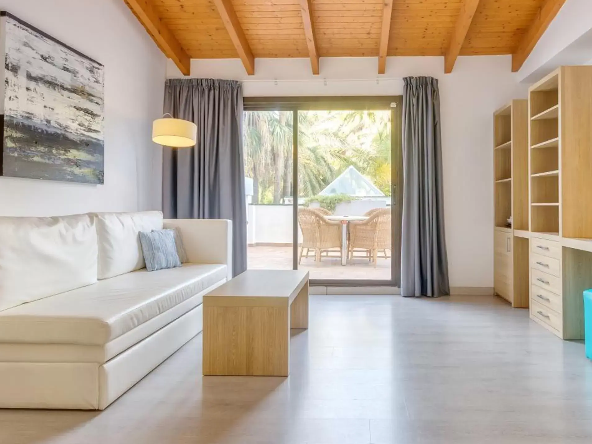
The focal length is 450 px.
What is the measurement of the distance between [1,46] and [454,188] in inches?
154

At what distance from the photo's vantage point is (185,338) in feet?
10.2

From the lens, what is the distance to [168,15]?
4387 mm

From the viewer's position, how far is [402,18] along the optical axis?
4.12 m

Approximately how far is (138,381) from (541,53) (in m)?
4.09

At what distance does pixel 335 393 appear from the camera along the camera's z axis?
2245 millimetres

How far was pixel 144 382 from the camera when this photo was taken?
2.50 m

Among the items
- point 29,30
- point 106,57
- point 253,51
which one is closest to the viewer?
point 29,30

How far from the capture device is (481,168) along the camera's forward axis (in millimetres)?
4606

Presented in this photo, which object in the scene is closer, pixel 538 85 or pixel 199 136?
pixel 538 85

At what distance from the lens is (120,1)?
4105 millimetres

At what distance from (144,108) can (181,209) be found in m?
1.07

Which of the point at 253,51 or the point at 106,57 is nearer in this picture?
the point at 106,57

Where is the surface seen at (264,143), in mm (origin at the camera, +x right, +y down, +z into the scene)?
(-343, -894, 5168)

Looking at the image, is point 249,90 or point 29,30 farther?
point 249,90

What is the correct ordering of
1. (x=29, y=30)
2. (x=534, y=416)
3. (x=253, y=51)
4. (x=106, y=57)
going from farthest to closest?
(x=253, y=51), (x=106, y=57), (x=29, y=30), (x=534, y=416)

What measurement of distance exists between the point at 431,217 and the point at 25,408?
11.8 ft

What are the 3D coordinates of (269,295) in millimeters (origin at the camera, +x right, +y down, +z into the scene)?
(-134, 399, 2556)

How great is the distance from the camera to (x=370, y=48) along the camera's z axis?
458 cm

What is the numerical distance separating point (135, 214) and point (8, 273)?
1.49 metres

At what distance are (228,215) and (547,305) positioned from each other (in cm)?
307

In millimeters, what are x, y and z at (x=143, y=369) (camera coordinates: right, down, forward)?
(-783, 766, 2519)

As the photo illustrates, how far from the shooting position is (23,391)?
7.15 ft
